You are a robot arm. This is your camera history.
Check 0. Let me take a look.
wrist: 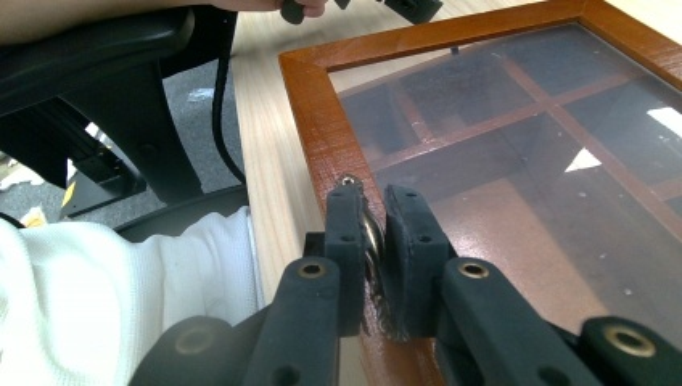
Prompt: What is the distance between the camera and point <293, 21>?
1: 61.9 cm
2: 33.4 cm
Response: 2

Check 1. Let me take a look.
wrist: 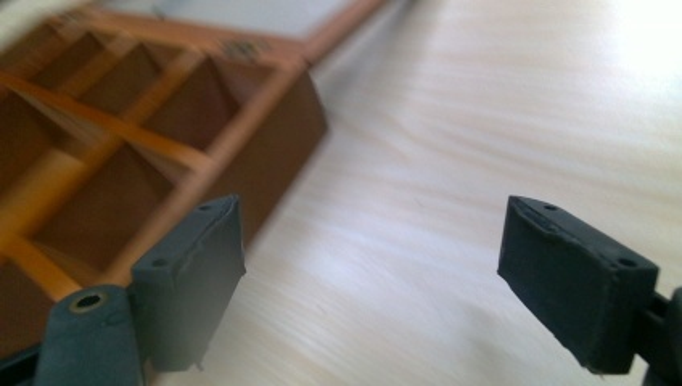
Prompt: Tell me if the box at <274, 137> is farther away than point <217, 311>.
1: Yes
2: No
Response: 1

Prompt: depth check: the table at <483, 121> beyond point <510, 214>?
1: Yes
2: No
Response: 1

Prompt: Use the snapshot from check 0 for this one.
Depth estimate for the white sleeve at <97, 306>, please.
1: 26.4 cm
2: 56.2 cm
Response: 1

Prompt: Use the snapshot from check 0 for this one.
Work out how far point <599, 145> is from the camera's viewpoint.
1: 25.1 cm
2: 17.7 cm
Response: 2

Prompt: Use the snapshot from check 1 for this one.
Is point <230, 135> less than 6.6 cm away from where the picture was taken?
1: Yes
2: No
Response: 2

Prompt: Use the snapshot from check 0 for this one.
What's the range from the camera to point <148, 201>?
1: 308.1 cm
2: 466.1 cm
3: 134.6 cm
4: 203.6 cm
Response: 3

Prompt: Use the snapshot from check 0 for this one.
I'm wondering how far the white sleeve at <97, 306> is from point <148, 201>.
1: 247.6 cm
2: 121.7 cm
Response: 2

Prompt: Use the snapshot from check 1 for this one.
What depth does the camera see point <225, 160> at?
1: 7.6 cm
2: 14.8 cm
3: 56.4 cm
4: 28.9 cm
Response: 2

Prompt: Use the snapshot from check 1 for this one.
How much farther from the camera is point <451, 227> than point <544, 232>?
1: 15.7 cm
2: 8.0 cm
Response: 2

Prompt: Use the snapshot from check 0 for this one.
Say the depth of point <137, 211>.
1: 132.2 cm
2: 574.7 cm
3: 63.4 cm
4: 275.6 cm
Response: 1

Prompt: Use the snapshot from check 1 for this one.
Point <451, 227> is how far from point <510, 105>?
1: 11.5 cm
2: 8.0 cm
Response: 2

